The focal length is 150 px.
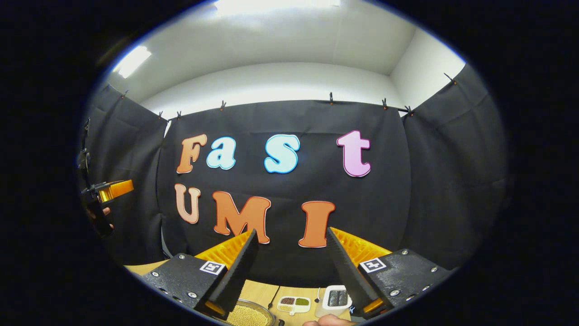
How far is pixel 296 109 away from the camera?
69.2cm

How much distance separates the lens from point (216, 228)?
25.97 inches

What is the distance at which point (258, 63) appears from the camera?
4.711ft

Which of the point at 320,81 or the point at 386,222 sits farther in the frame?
the point at 320,81

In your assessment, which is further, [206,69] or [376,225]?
[206,69]

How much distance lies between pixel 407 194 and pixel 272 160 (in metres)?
0.73

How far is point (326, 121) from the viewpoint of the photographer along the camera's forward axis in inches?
26.42

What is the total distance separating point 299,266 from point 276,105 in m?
0.99

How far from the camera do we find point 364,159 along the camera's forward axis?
2.045ft

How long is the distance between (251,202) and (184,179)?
19.82 inches

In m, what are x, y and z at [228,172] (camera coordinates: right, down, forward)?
(-0.319, 0.034, 0.688)

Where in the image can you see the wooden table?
(267, 292)

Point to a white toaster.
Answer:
(337, 299)

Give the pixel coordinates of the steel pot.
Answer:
(246, 315)

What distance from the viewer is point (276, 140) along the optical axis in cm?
67.2

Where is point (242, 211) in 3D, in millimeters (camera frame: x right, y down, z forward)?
(-235, 249, 649)

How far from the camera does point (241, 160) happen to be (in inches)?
27.02

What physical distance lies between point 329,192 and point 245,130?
1.769 feet

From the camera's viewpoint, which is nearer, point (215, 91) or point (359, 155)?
point (359, 155)

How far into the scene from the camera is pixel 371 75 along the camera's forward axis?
1.45 meters
